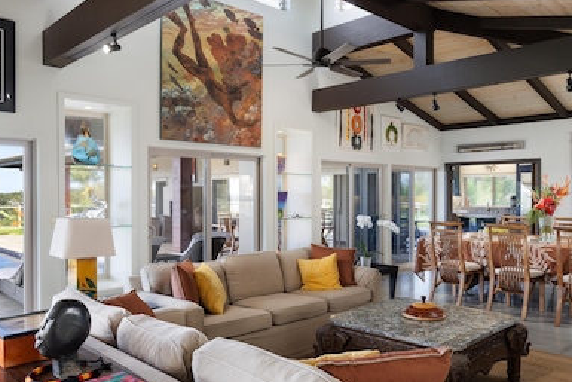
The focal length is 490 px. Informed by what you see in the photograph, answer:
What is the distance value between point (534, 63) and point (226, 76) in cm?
353

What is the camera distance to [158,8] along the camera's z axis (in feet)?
10.7

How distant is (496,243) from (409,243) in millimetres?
3437

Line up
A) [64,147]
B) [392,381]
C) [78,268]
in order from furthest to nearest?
[64,147] → [78,268] → [392,381]

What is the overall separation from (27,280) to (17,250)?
304 millimetres

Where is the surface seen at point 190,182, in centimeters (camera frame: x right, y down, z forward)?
(-117, -11, 606)

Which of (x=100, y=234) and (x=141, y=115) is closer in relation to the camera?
(x=100, y=234)

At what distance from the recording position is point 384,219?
8570mm

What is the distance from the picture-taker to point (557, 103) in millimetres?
7805

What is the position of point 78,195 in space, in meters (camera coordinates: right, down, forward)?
(-2.17, 0.05, 5.16)

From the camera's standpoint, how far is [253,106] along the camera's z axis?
257 inches

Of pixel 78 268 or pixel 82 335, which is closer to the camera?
pixel 82 335

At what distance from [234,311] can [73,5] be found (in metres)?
3.40

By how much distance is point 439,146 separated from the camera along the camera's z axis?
9859 millimetres

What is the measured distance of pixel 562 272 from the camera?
519 cm

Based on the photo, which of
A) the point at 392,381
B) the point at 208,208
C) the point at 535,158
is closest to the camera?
the point at 392,381

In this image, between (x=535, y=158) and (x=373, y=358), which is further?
(x=535, y=158)

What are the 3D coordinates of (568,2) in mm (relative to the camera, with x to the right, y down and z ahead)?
(2703, -1804, 4607)

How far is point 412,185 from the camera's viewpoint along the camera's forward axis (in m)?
9.32

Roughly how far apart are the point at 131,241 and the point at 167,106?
159 cm

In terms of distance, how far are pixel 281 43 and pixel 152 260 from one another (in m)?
3.49

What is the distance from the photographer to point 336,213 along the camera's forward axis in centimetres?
813

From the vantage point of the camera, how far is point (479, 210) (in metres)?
9.49
